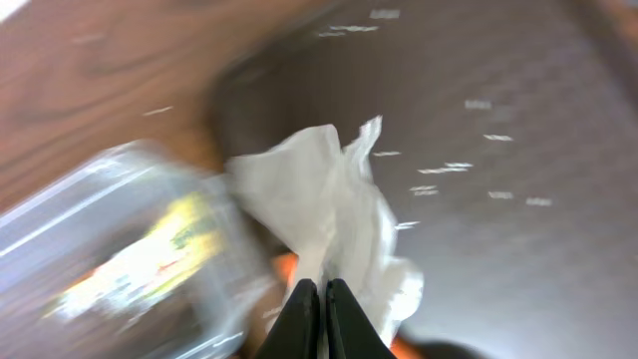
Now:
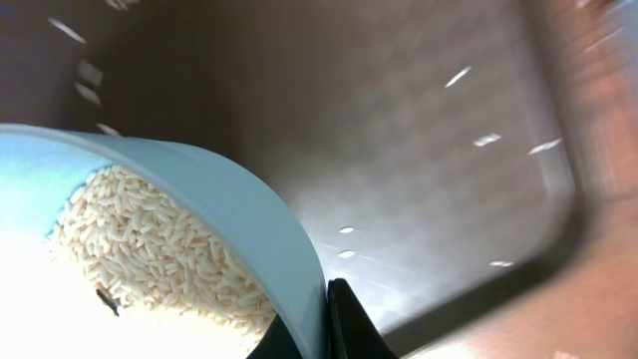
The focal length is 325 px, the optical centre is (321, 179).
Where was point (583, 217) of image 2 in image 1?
out of view
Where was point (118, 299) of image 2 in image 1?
out of view
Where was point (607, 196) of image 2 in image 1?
out of view
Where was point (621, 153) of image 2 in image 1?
out of view
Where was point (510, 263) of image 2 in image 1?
out of view
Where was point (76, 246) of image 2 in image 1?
out of view
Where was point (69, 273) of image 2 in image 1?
out of view
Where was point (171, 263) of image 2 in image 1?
out of view
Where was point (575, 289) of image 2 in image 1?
out of view
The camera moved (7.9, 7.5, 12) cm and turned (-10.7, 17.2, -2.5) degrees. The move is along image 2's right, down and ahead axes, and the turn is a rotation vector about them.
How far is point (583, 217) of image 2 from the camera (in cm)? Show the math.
In image 1: out of view, so can't triangulate
Depth by eye ≈ 18.8 cm
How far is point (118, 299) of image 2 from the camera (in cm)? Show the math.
In image 1: out of view, so can't triangulate
Depth by eye ≈ 12.3 cm
